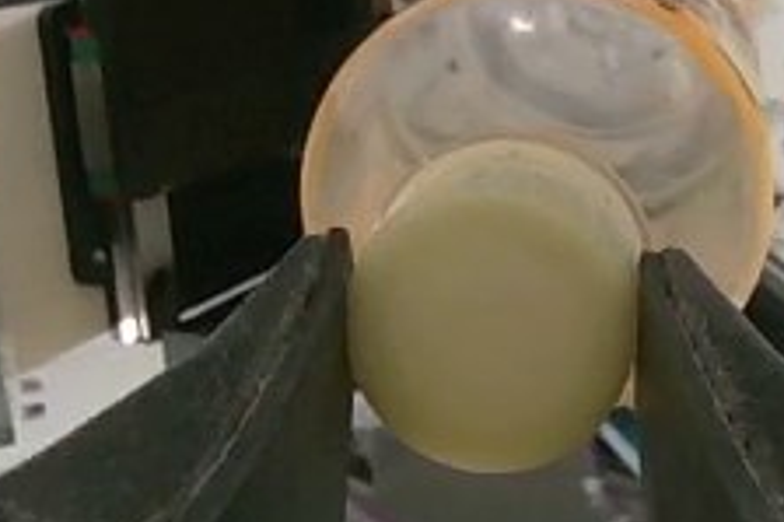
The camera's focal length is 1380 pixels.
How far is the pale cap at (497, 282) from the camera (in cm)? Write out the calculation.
Physical size ≈ 3.4 cm
Edges: (497, 141), (497, 471)
Apparent size = 471 - 141 = 330 px
Depth = focal length × physical size / apparent size = 1380 × 3.4 / 330 = 14.2 cm
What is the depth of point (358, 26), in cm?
27.5
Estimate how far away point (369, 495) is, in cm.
88.3
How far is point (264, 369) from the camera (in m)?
0.103
